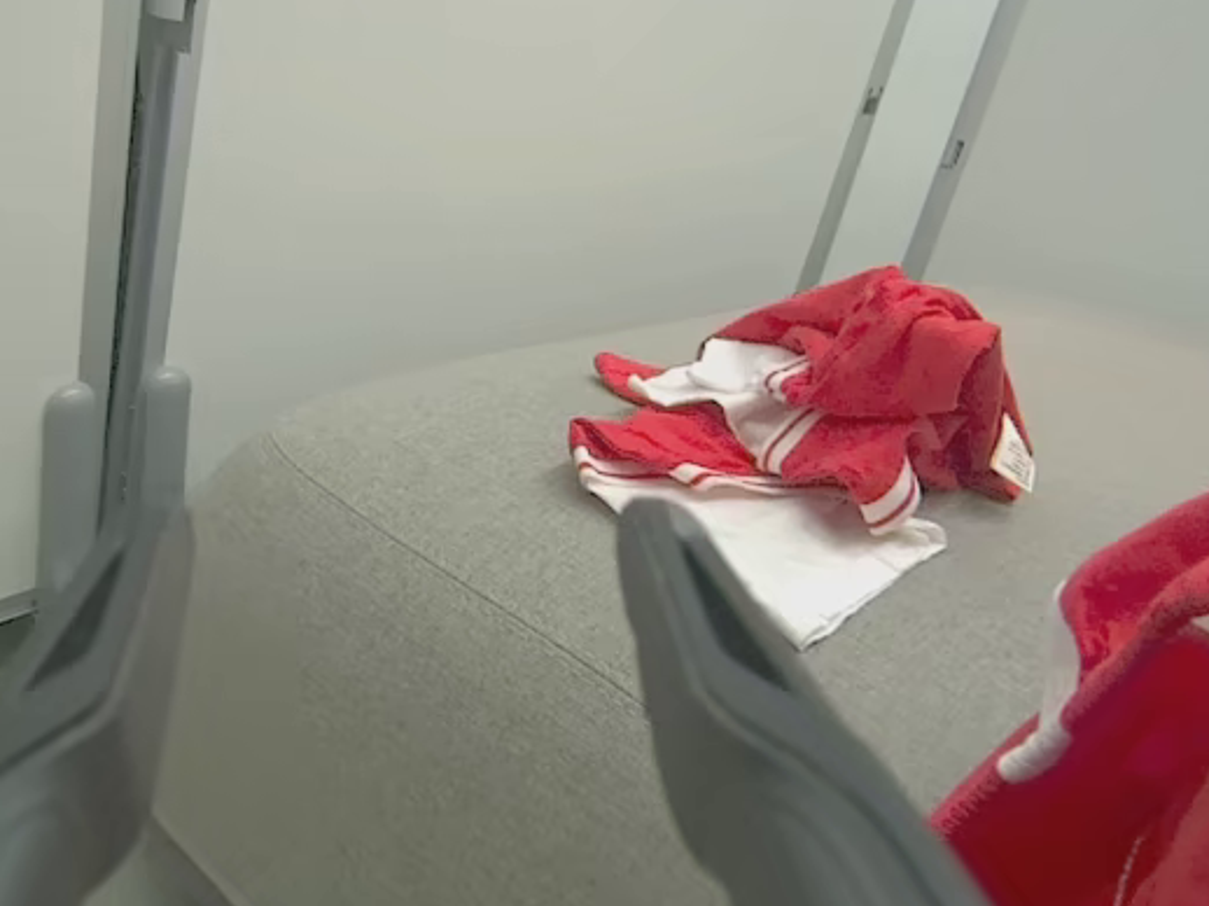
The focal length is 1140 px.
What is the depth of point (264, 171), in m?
0.829
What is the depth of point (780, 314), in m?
0.560
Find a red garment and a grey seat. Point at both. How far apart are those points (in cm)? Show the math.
Red garment: pixel (885, 365), depth ~ 46.7 cm
Grey seat: pixel (409, 804), depth ~ 45.9 cm
Difference in the image plane ~ 26.4 cm
Depth difference = 46.7 - 45.9 = 0.8 cm
Distance = sqrt(difference in the image plane**2 + depth difference**2) = sqrt(26.4**2 + 0.8**2) = 26.4 cm
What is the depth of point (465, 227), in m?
1.023
